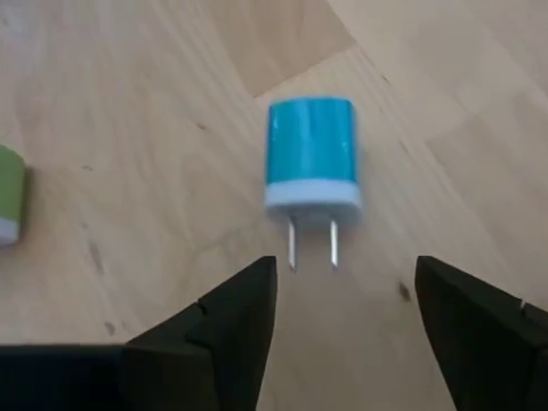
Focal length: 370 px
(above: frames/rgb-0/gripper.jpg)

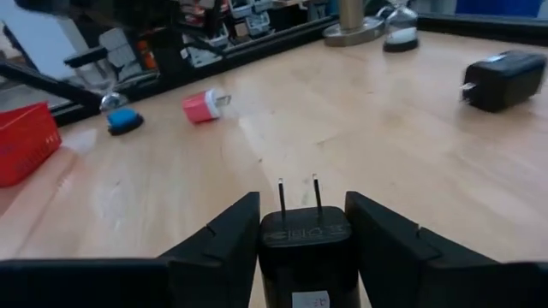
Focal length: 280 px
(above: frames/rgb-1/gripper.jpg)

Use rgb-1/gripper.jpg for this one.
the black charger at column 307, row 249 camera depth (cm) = 8.3
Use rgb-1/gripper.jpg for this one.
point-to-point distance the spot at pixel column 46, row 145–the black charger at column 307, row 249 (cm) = 39.9
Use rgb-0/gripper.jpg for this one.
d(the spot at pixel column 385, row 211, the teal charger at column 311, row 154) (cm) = 3.9
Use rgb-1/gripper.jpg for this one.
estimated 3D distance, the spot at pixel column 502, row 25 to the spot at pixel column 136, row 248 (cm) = 41.7
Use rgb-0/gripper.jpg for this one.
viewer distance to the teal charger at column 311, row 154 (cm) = 10.7
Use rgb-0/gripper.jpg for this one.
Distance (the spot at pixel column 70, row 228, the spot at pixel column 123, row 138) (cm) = 4.1
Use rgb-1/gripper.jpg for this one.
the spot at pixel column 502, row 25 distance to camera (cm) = 30.4
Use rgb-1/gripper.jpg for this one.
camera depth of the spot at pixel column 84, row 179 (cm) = 27.8
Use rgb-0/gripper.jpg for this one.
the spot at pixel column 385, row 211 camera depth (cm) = 12.7
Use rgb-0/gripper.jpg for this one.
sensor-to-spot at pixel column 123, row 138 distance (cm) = 15.9
